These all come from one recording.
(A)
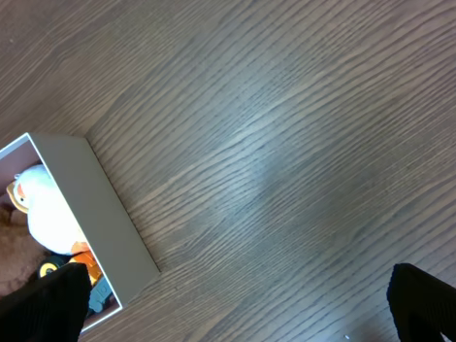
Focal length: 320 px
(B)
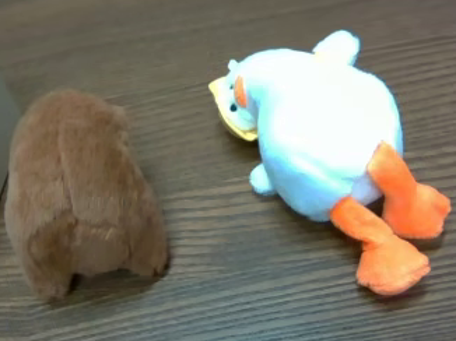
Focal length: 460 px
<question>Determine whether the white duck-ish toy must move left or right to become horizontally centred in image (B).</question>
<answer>left</answer>
